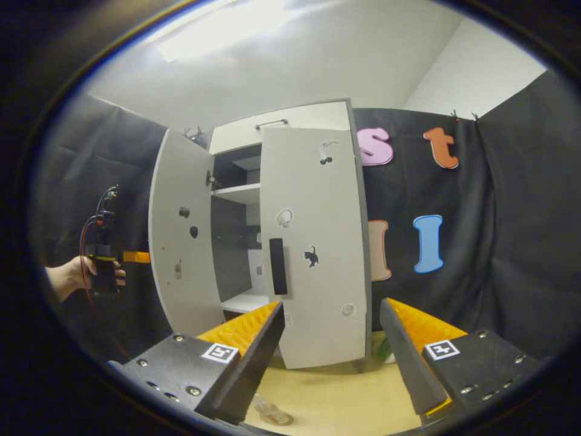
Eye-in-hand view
**Quick check: how far is the surface at [214, 102] from the surface at [250, 308]? (in inches)**
Approximately 97.0 in.

**Tell me how far into the scene the surface at [285, 183] sits, measured from the camera. (in inches)**
Approximately 18.7 in.

**Please verify whether the lens is less than 20 in from the surface at [399, 172]. Answer yes or no.**
No.

